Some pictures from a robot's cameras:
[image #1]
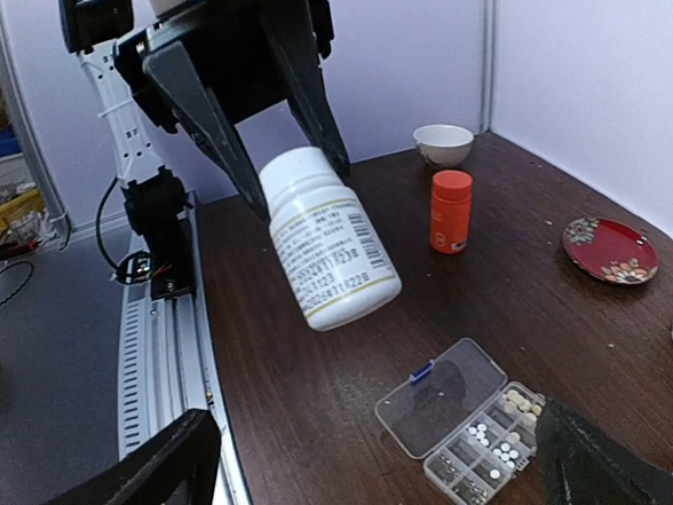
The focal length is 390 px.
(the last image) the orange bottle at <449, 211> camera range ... 49.8 cm
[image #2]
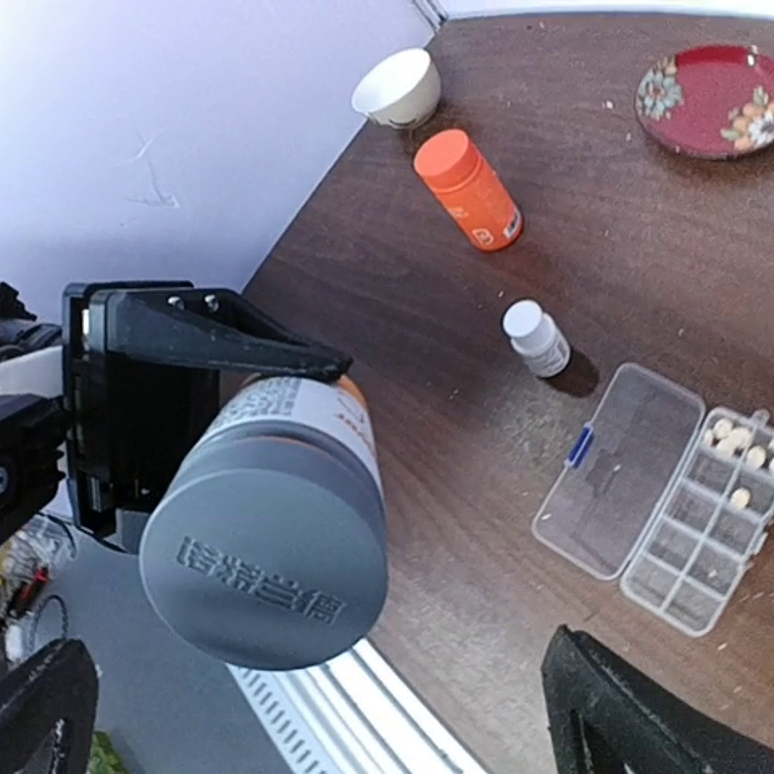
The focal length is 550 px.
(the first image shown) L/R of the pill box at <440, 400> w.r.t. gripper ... Right
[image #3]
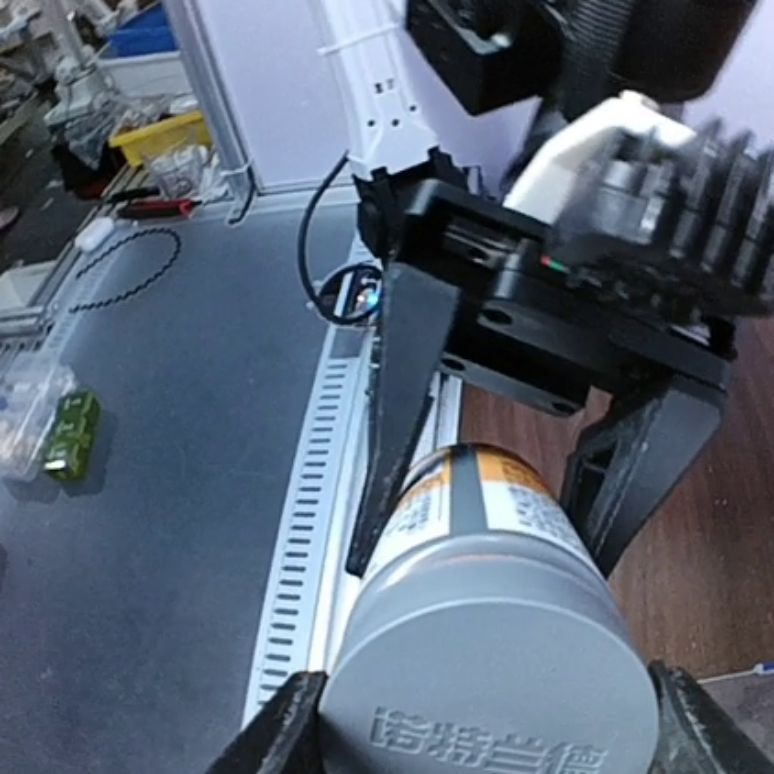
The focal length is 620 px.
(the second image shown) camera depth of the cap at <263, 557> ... 10.2 cm
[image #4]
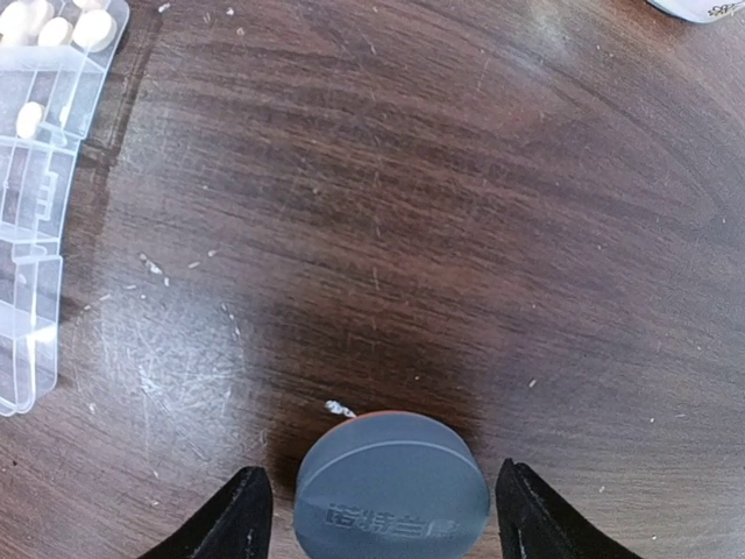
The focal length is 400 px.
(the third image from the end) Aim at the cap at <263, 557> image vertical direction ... Up
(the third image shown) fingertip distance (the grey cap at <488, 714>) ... 1.7 cm
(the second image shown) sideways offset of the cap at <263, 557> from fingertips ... Left 1.1 cm
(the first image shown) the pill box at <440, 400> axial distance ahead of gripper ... 19.4 cm
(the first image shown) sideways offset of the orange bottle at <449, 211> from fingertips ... Right 9.7 cm
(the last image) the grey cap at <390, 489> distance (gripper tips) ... 0.8 cm
